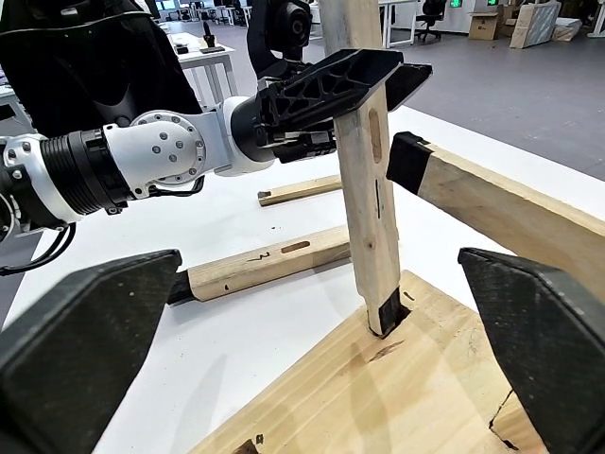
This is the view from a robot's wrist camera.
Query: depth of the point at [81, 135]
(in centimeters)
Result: 19.3
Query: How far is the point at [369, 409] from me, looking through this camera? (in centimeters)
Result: 17.2
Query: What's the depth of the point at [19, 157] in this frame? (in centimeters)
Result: 17.8
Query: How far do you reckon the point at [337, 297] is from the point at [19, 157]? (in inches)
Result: 9.9
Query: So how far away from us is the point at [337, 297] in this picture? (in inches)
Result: 10.6
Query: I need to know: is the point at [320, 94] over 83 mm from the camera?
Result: Yes
